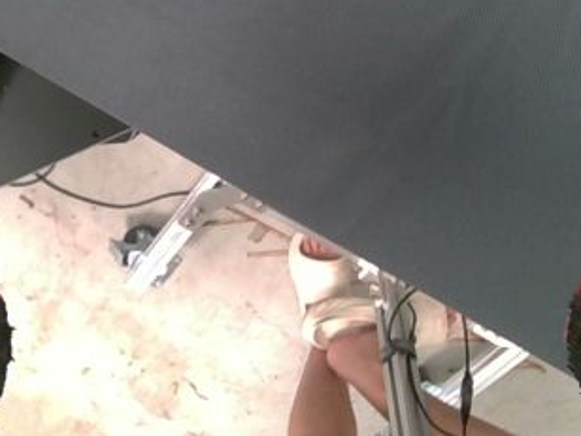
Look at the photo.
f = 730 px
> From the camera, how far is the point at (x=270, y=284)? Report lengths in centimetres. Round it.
160 cm
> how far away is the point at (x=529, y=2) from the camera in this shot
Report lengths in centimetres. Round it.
27 cm
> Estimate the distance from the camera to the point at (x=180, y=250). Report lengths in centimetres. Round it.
137 cm
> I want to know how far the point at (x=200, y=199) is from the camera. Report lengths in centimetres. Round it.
128 cm
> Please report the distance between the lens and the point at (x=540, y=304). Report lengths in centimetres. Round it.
36 cm
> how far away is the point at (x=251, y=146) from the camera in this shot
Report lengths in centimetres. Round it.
31 cm
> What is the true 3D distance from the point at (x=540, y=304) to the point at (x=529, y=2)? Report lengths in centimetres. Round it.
15 cm
